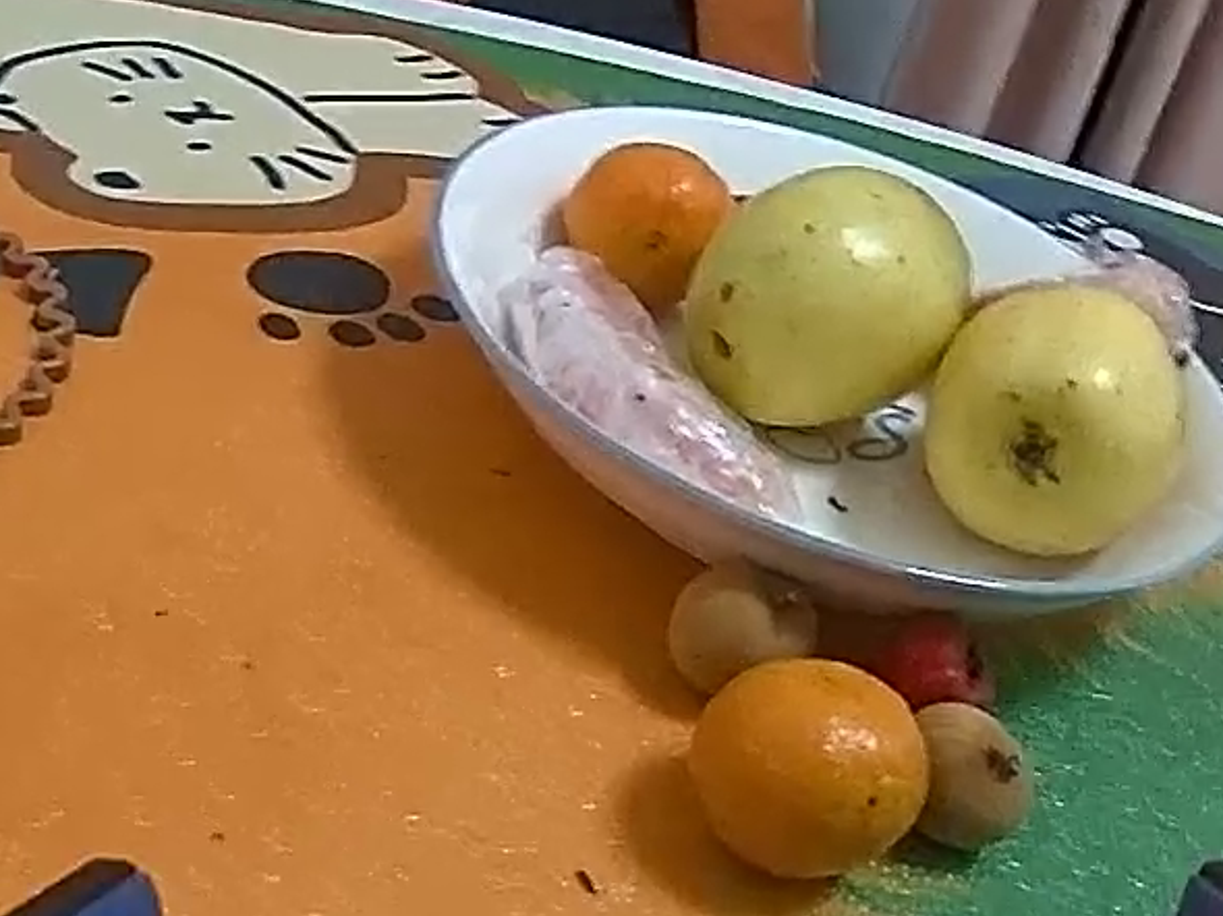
If columns are counted from the image's right edge, is the pear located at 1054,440's column number minus the small orange located at 811,767's positive or negative?
negative
Going sideways from the left border of the picture to the pear, would the path cross the small orange located at 811,767's horizontal position?
yes
If rows were numbered upward starting from the bottom edge, which of the pear or the small orange located at 811,767 would be in a lower-numbered row?
the small orange
